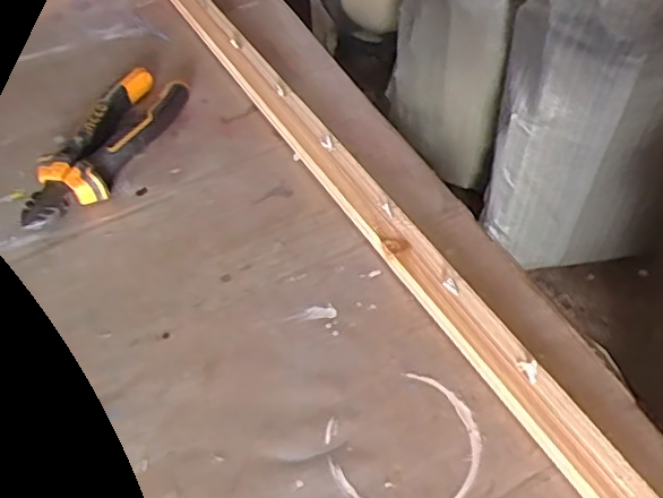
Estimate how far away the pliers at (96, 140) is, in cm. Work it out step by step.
Edge pixels: (172, 81), (32, 228)
Real size across the line of sight ≈ 13.6 cm
Size in the image = √((172 − 32)² + (228 − 81)²) = 203 px
Focal length ≈ 650 px
Distance from the camera = focal length × real size / size in the image = 650 × 13.6 / 203 = 43.5 cm
